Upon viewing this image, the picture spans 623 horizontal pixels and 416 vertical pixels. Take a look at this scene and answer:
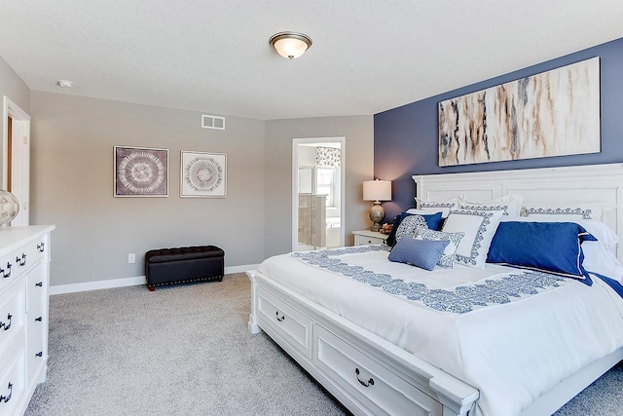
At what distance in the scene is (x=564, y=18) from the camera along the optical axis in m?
2.27

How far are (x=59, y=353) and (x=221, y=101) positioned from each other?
3.17m

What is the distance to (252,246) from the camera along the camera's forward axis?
5.35m

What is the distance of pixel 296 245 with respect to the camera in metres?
5.26

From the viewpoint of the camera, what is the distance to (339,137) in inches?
196

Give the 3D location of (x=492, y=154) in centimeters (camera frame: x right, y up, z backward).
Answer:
(183, 54, -338)

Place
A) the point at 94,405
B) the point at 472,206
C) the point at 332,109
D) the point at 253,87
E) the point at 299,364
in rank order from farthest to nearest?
the point at 332,109
the point at 253,87
the point at 472,206
the point at 299,364
the point at 94,405

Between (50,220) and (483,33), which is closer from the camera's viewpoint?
(483,33)

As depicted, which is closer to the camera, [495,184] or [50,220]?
[495,184]

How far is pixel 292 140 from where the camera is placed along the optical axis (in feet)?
17.1

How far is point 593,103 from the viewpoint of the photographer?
104 inches

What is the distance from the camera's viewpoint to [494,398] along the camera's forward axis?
1190 millimetres

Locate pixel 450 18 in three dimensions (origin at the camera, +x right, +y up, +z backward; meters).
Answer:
(0.96, 1.30, -2.29)

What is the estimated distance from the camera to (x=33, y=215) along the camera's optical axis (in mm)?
3910

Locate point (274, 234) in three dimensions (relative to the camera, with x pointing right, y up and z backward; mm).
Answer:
(-603, -423, -5352)

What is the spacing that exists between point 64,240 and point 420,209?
4261 mm

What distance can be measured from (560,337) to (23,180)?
16.2 ft

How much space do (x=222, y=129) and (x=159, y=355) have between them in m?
3.42

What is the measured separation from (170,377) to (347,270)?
1.37m

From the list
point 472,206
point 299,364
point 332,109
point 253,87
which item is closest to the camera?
point 299,364

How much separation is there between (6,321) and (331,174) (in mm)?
6995

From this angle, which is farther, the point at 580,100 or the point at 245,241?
the point at 245,241

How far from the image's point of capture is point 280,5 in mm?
2150
